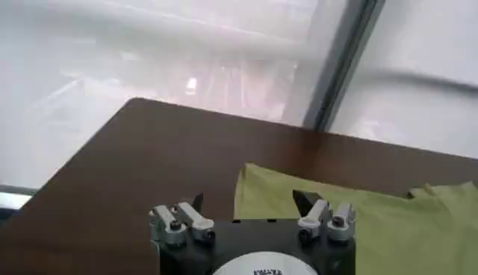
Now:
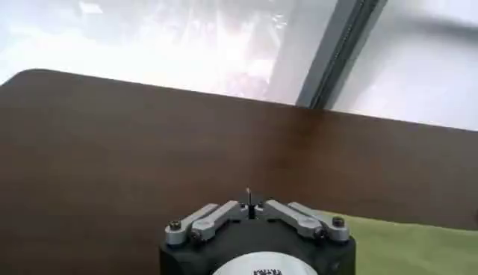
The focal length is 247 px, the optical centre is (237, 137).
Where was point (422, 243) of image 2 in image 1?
[359, 198]
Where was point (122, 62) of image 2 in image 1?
[178, 95]
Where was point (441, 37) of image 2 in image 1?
[404, 84]
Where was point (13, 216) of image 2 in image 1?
[143, 162]
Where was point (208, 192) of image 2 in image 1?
[236, 163]
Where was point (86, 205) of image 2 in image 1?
[174, 161]
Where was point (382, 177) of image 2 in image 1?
[344, 167]
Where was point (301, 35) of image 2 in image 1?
[301, 80]
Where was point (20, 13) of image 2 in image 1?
[123, 65]
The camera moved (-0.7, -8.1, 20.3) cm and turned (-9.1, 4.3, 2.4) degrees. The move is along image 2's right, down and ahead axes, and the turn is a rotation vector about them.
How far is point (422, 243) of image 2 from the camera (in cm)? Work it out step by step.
In image 1: (359, 198)
Lens distortion: small
Without the rotation = (359, 198) rotated by (9.1, -4.3, -2.4) degrees = (336, 152)
Shift in y = 152 - 243 = -91 px
Pixels from centre = 152 - 137 = 15 px
Depth = (focal length * move down - pixels from centre * move ahead) / shift = (247 * (-8.1) - 15 * 20.3) / (-91) = (-2000.7 - 304.5) / (-91) = -2305.2 / (-91) = 25.3 cm
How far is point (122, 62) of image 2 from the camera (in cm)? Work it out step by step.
In image 1: (178, 95)
Lens distortion: small
Without the rotation = (178, 95) rotated by (9.1, -4.3, -2.4) degrees = (152, 55)
Shift in x = 152 - 122 = 30 px
Pixels from centre = 152 - 237 = -85 px
Depth = (focal length * move right - pixels from centre * move ahead) / shift = (247 * (-0.7) - (-85) * 20.3) / 30 = (-172.9 - (-1725.5)) / 30 = 1552.6 / 30 = 51.8 cm
